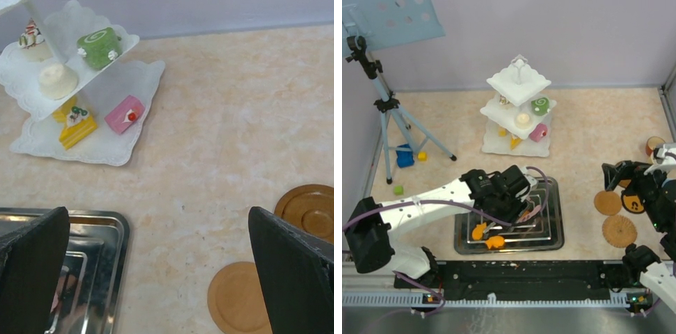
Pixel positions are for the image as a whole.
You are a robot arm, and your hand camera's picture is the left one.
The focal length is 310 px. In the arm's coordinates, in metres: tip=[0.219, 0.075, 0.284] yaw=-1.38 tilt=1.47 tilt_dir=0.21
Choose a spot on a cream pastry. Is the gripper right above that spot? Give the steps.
Cream pastry: pixel (57, 79)
Going straight down, the gripper lands at: (212, 311)
Offset right in the image: about -0.177 m
Offset up in the image: about 0.281 m
Image right, in the arm's axes = (cos(yaw), sin(yaw)) = (cos(-1.38), sin(-1.38)) = (0.190, -0.982)
Image up, in the arm's axes = (-sin(yaw), cos(yaw)) = (0.982, 0.190)
Move = offset right * image right + offset up * image up = -0.177 * (0.190, -0.982) + 0.281 * (0.982, 0.190) = (0.242, 0.227) m
Target = tip + move = (0.219, 0.075) + (0.242, 0.227) = (0.461, 0.302) m
Distance to move = sqrt(0.242^2 + 0.227^2) = 0.332 m
Lined up (within 0.02 m)? 0.332 >= 0.02, so no
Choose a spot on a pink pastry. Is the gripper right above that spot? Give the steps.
Pink pastry: pixel (124, 115)
Going straight down, the gripper lands at: (212, 311)
Offset right in the image: about -0.121 m
Offset up in the image: about 0.311 m
Image right, in the arm's axes = (cos(yaw), sin(yaw)) = (cos(-1.38), sin(-1.38)) = (0.190, -0.982)
Image up, in the arm's axes = (-sin(yaw), cos(yaw)) = (0.982, 0.190)
Move = offset right * image right + offset up * image up = -0.121 * (0.190, -0.982) + 0.311 * (0.982, 0.190) = (0.282, 0.178) m
Target = tip + move = (0.219, 0.075) + (0.282, 0.178) = (0.501, 0.253) m
Distance to move = sqrt(0.282^2 + 0.178^2) = 0.333 m
Lined up (within 0.02 m)? 0.333 >= 0.02, so no
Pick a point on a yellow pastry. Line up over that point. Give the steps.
Yellow pastry: pixel (77, 126)
Going straight down, the gripper lands at: (212, 311)
Offset right in the image: about -0.208 m
Offset up in the image: about 0.304 m
Image right, in the arm's axes = (cos(yaw), sin(yaw)) = (cos(-1.38), sin(-1.38)) = (0.190, -0.982)
Image up, in the arm's axes = (-sin(yaw), cos(yaw)) = (0.982, 0.190)
Move = offset right * image right + offset up * image up = -0.208 * (0.190, -0.982) + 0.304 * (0.982, 0.190) = (0.259, 0.262) m
Target = tip + move = (0.219, 0.075) + (0.259, 0.262) = (0.478, 0.337) m
Distance to move = sqrt(0.259^2 + 0.262^2) = 0.368 m
Lined up before the move (within 0.02 m)? 0.368 >= 0.02, so no
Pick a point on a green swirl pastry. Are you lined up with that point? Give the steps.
Green swirl pastry: pixel (98, 46)
Going straight down, the gripper lands at: (212, 311)
Offset right in the image: about -0.112 m
Offset up in the image: about 0.313 m
Image right, in the arm's axes = (cos(yaw), sin(yaw)) = (cos(-1.38), sin(-1.38)) = (0.190, -0.982)
Image up, in the arm's axes = (-sin(yaw), cos(yaw)) = (0.982, 0.190)
Move = offset right * image right + offset up * image up = -0.112 * (0.190, -0.982) + 0.313 * (0.982, 0.190) = (0.286, 0.169) m
Target = tip + move = (0.219, 0.075) + (0.286, 0.169) = (0.505, 0.244) m
Distance to move = sqrt(0.286^2 + 0.169^2) = 0.332 m
Lined up (within 0.02 m)? 0.332 >= 0.02, so no
